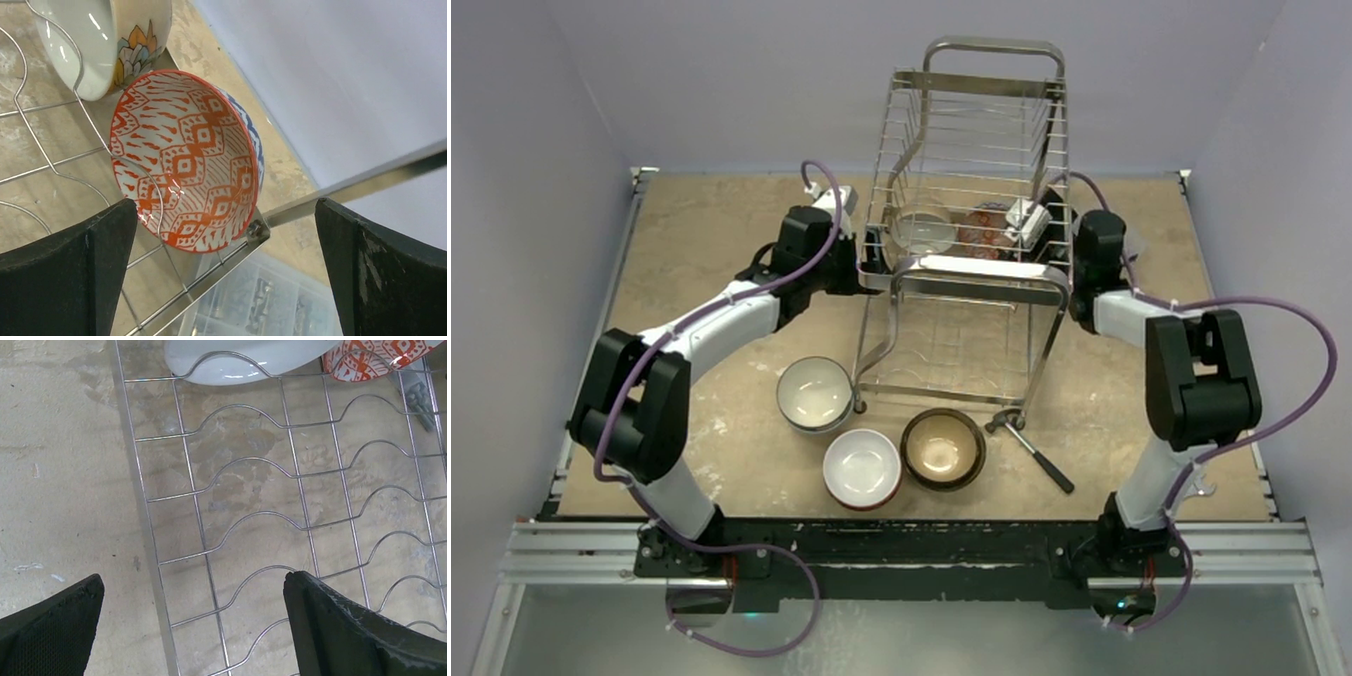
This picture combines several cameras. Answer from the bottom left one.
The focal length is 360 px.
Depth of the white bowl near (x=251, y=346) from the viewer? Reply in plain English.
Looking through the camera, the white bowl near (x=251, y=346) is about 26.0 cm away.

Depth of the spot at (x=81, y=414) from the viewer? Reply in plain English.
Looking through the camera, the spot at (x=81, y=414) is about 25.3 cm away.

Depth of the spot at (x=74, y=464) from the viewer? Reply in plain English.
Looking through the camera, the spot at (x=74, y=464) is about 24.7 cm away.

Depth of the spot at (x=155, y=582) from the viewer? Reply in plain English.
Looking through the camera, the spot at (x=155, y=582) is about 25.9 cm away.

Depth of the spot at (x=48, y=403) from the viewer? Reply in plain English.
Looking through the camera, the spot at (x=48, y=403) is about 24.5 cm away.

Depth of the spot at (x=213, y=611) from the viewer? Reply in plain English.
Looking through the camera, the spot at (x=213, y=611) is about 27.4 cm away.

